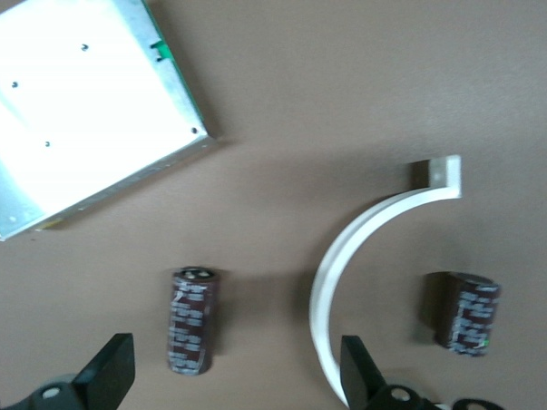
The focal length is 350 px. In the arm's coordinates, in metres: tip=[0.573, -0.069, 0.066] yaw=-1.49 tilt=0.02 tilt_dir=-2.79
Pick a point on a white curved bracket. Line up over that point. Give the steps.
White curved bracket: pixel (334, 262)
Going straight down, the gripper lands at: (243, 301)
Offset right in the picture ~ 0.055 m
Offset up in the picture ~ 0.032 m
Picture right, in the arm's axes = (cos(yaw), sin(yaw)) = (cos(-1.49), sin(-1.49)) = (0.081, -0.997)
Picture up, in the arm's axes = (-sin(yaw), cos(yaw)) = (0.997, 0.081)
Move = offset right * picture right + offset up * picture up = 0.055 * (0.081, -0.997) + 0.032 * (0.997, 0.081) = (0.036, -0.052) m
Goal = tip + move = (0.573, -0.069) + (0.036, -0.052) = (0.609, -0.121) m
Distance to move = sqrt(0.036**2 + (-0.052)**2) = 0.063 m
Lined up already (within 0.02 m)? 0.063 >= 0.02, so no
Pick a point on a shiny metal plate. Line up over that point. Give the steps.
Shiny metal plate: pixel (76, 109)
Going straight down, the gripper lands at: (243, 301)
Offset right in the picture ~ -0.083 m
Offset up in the picture ~ 0.120 m
Picture right, in the arm's axes = (cos(yaw), sin(yaw)) = (cos(-1.49), sin(-1.49)) = (0.081, -0.997)
Picture up, in the arm's axes = (-sin(yaw), cos(yaw)) = (0.997, 0.081)
Move = offset right * picture right + offset up * picture up = -0.083 * (0.081, -0.997) + 0.120 * (0.997, 0.081) = (0.113, 0.092) m
Goal = tip + move = (0.573, -0.069) + (0.113, 0.092) = (0.686, 0.023) m
Distance to move = sqrt(0.113**2 + 0.092**2) = 0.146 m
Lined up already (within 0.02 m)? 0.146 >= 0.02, so no
